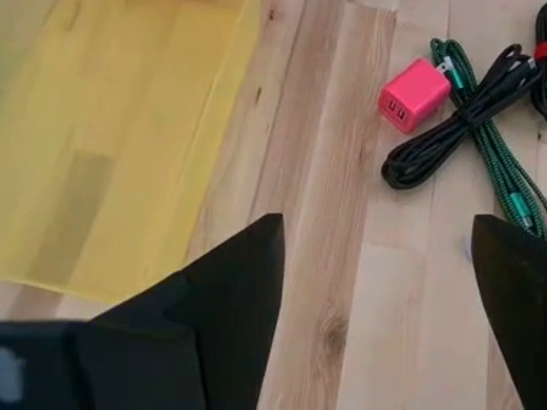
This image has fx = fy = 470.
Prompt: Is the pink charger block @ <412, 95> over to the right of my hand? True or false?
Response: true

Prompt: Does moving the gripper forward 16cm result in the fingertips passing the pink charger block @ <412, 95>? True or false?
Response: false

